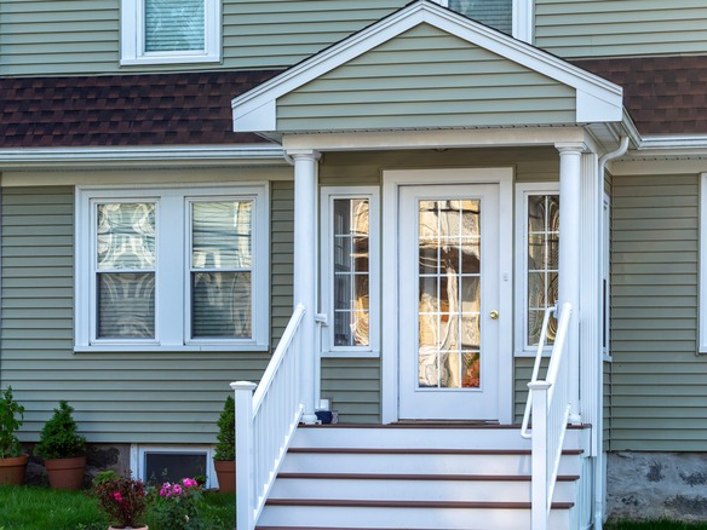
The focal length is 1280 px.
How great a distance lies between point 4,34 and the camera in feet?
39.1

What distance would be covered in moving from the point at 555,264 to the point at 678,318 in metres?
1.20

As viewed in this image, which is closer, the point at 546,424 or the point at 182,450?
the point at 546,424

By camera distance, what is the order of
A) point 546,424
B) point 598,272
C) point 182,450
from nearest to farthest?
1. point 546,424
2. point 598,272
3. point 182,450

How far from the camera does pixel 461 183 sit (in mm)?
10470

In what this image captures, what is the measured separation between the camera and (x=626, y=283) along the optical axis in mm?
10771

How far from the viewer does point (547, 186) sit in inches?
411

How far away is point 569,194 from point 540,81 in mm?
841

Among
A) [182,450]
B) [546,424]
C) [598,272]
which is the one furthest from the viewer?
[182,450]

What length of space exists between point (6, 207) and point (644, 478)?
6143 mm

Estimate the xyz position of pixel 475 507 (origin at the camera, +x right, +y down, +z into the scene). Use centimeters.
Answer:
(81, 162, 854)

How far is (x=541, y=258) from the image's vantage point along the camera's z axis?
34.3 ft

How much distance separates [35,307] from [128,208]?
1.23 metres

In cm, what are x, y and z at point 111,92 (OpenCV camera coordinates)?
(-215, -154, 1152)

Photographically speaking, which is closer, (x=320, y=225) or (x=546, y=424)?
(x=546, y=424)

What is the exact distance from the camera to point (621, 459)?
10734mm

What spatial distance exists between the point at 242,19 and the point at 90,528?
15.5 ft

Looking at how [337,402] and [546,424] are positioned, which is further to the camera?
[337,402]

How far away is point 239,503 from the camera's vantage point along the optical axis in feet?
27.6

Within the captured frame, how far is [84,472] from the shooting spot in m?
11.5

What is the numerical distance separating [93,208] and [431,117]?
12.7 feet

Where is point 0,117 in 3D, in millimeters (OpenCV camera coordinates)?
(-3136, -1308, 11522)

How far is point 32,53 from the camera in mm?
11836
